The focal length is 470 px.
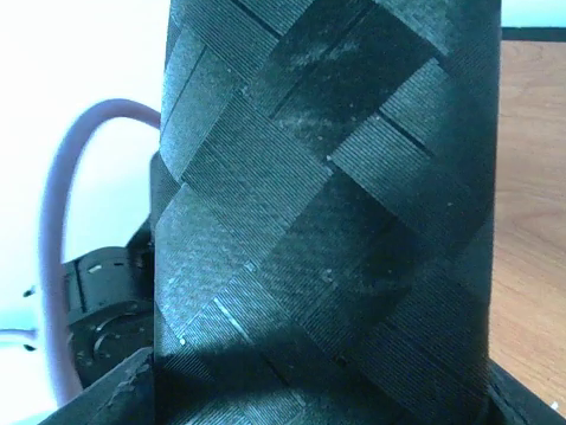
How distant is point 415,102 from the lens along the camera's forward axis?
0.070 m

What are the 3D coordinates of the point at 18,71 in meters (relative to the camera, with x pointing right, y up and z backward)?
(-0.301, 0.160, -0.534)

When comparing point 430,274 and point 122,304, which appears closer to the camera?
point 430,274

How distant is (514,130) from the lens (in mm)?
489

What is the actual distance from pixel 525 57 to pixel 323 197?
21.87 inches

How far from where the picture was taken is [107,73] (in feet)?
1.908

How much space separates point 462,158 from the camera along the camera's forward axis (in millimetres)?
71

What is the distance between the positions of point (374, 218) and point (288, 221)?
0.044ft

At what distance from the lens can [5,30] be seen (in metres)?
0.516

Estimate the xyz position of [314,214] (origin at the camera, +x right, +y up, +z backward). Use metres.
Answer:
(0.005, 0.000, -0.072)

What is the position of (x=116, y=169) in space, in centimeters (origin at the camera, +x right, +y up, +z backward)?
(-22.1, 5.7, -62.4)

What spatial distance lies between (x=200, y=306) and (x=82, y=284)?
0.234 metres

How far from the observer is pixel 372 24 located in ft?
0.232

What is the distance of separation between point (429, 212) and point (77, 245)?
2.089ft

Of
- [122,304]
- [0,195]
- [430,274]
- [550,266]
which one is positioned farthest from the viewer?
[0,195]

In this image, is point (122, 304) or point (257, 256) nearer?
point (257, 256)

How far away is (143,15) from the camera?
58.1cm

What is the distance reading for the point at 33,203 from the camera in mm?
588

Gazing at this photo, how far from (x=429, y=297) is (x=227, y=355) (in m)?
0.034

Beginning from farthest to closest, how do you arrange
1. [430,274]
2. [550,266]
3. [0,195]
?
[0,195]
[550,266]
[430,274]

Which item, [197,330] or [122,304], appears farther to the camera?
[122,304]

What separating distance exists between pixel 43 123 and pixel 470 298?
1.962ft

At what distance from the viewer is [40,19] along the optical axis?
0.528 metres
